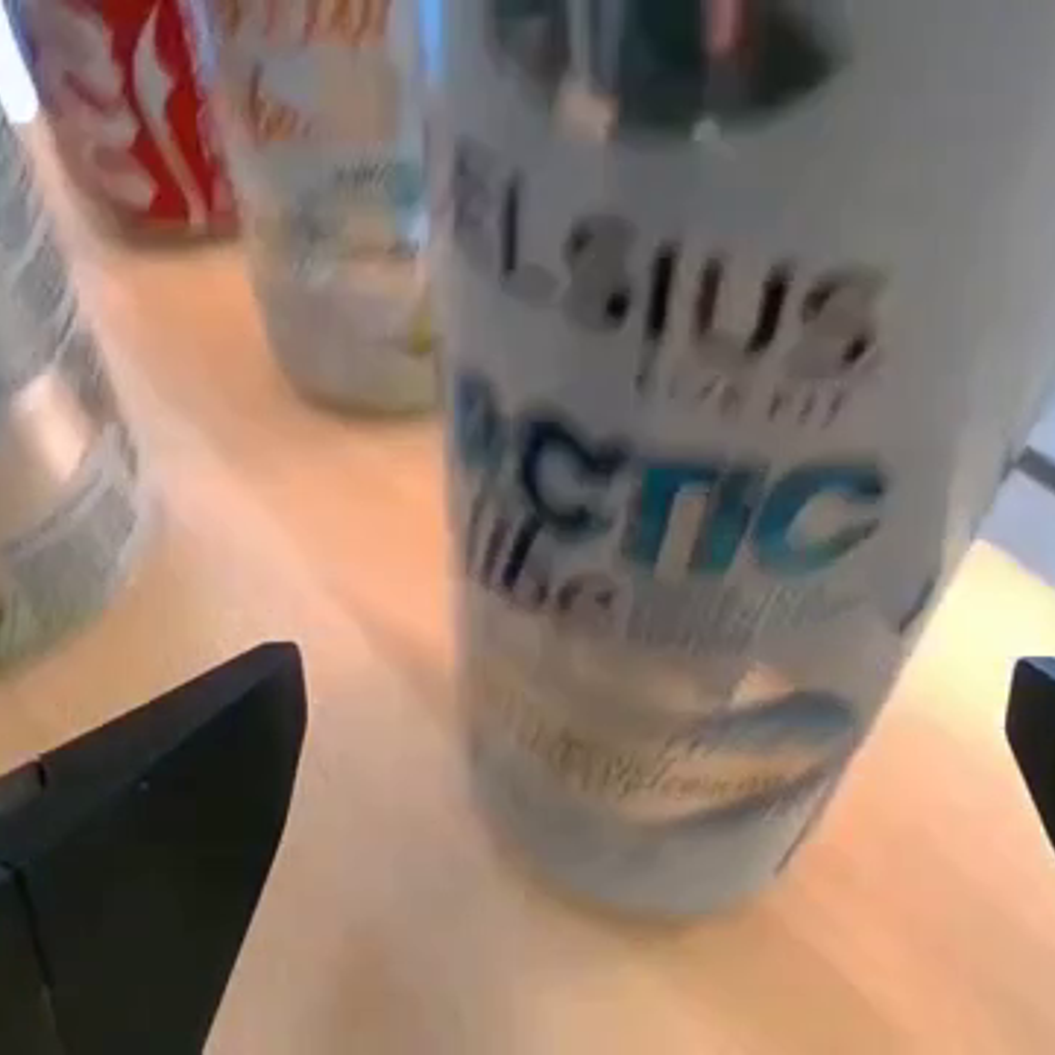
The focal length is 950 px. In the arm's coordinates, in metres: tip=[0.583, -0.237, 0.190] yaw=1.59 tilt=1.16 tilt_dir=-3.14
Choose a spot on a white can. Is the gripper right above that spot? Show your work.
White can: pixel (719, 441)
Going straight down, the gripper lands at: (646, 859)
Offset right in the image ≈ -0.002 m
Offset up in the image ≈ -0.009 m, ignoring height (the point only appears above the landing spot because of the viewpoint)
Image right, in the arm's axes = (cos(yaw), sin(yaw)) = (cos(1.59), sin(1.59)) = (-0.019, 1.000)
Image up, in the arm's axes = (-sin(yaw), cos(yaw)) = (-1.000, -0.019)
Move = offset right · image right + offset up · image up = -0.002 · (-0.019, 1.000) + (-0.009) · (-1.000, -0.019) = (0.009, -0.002) m
Target = tip + move = (0.583, -0.237) + (0.009, -0.002) = (0.592, -0.239) m
Distance to move = √(0.009² + (-0.002)²) = 0.009 m
Lined up (within 0.02 m)? 0.009 < 0.02, so yes
